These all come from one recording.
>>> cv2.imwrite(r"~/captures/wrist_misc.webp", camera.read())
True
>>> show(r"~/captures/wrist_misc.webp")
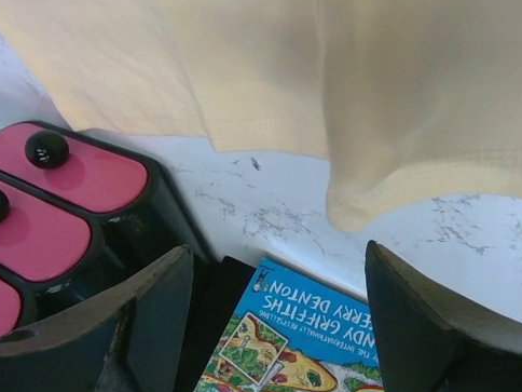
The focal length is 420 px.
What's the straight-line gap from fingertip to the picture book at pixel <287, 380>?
19.1cm
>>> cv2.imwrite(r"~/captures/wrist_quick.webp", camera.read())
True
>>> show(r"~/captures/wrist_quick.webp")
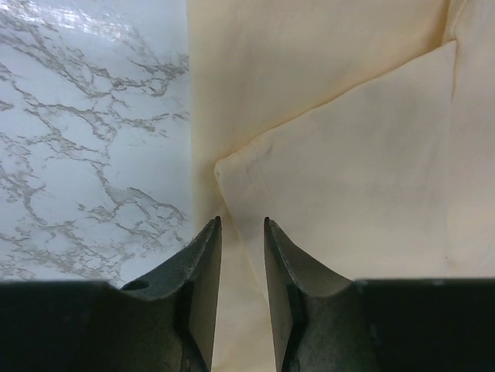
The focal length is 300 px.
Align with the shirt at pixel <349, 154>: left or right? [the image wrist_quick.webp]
right
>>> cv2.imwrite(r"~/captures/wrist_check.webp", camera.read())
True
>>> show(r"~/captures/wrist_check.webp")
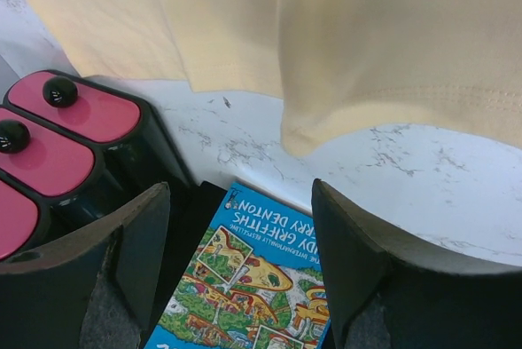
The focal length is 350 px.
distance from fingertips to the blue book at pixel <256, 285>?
18.8cm
